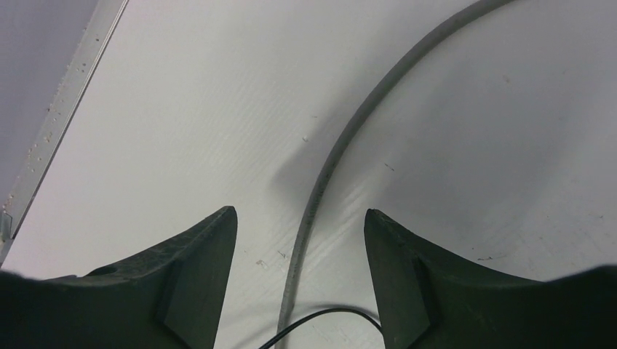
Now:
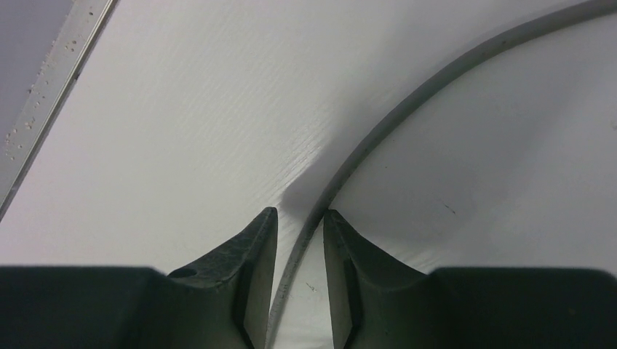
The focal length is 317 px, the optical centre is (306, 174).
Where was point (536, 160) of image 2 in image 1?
[454, 117]
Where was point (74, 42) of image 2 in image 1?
[84, 64]
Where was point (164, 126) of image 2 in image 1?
[155, 126]
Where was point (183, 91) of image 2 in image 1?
[169, 94]
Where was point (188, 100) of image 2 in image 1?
[173, 101]
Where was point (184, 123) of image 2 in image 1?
[171, 120]
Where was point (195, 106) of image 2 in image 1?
[179, 105]
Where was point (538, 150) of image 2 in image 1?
[454, 108]
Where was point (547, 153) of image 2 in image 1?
[461, 109]
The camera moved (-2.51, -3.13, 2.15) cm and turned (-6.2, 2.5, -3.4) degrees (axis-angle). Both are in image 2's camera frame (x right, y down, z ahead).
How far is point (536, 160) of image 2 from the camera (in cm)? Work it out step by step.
Match in image 1: (454, 117)
Lens distortion: small
With the camera's turn undone = (454, 117) rotated by (6.2, -2.5, 3.4) degrees = (445, 91)
Disparity in x = 445 - 536 = -91 px
Pixels from centre = 445 - 306 = 139 px
Depth = (focal length * move right - pixels from centre * move ahead) / disparity = (317 * (-2.51) - 139 * 2.15) / (-91) = (-795.67 - 298.85) / (-91) = -1094.52 / (-91) = 12.0 cm
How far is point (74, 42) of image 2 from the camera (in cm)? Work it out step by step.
Match in image 1: (84, 64)
Lens distortion: small
With the camera's turn undone = (84, 64) rotated by (6.2, -2.5, 3.4) degrees = (60, 5)
Disparity in y = 5 - 42 = -37 px
Pixels from centre = 5 - 174 = -169 px
Depth = (focal length * move down - pixels from centre * move ahead) / disparity = (317 * (-3.13) - (-169) * 2.15) / (-37) = (-992.21 - (-363.35)) / (-37) = -628.86 / (-37) = 17.0 cm
